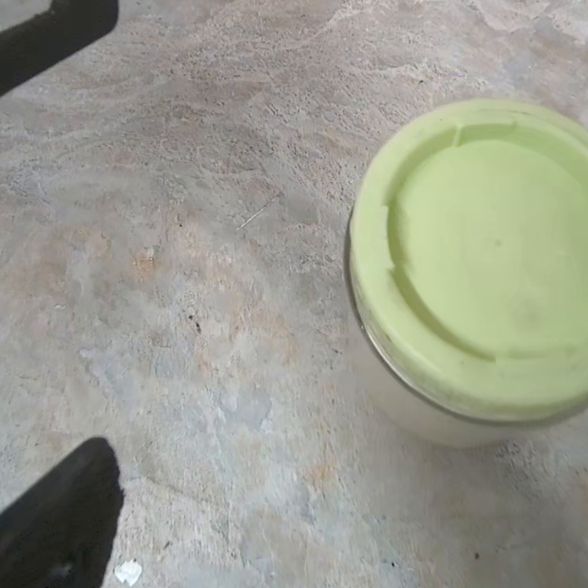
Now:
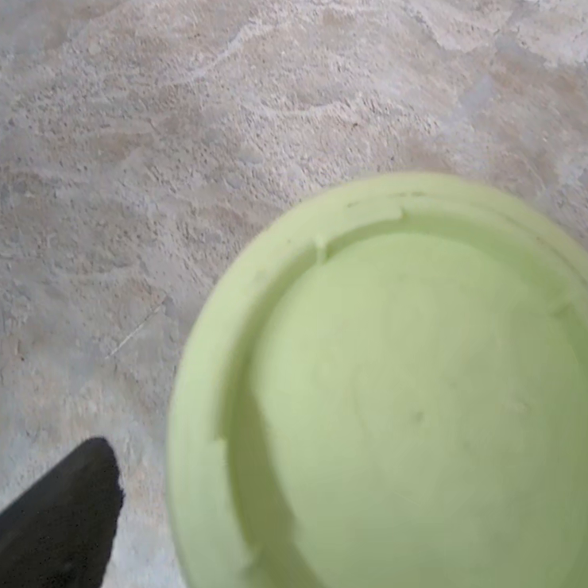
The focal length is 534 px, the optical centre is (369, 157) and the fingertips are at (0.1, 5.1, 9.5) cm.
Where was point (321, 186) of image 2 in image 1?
[394, 123]
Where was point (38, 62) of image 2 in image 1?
[190, 31]
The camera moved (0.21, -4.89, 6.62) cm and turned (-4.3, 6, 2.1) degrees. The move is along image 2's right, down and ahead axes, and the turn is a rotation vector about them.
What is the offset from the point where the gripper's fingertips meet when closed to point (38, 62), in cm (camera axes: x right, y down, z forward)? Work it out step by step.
Match in image 1: (190, 31)
Lens distortion: small
Corrected for the turn = (190, 31) rotated by (4.3, -6, -2.1) degrees = (115, -10)
Disparity in x = 115 - 38 = 77 px
Pixels from centre = 115 - 369 = -254 px
Depth = (focal length · move right - pixels from centre · move ahead) / disparity = (534 · 0.21 - (-254) · 6.62) / 77 = (112.14 - (-1681.48)) / 77 = 1793.62 / 77 = 23.3 cm
Right of the camera ≈ -14.5 cm
Down from the camera ≈ -3.9 cm
Offset = (right, down, depth) - fingertips = (-14.5, -3.9, 23.3) - (0.1, 5.1, 9.5) = (-14.6, -9.0, 13.8) cm
Is that point where the fingertips would close? no
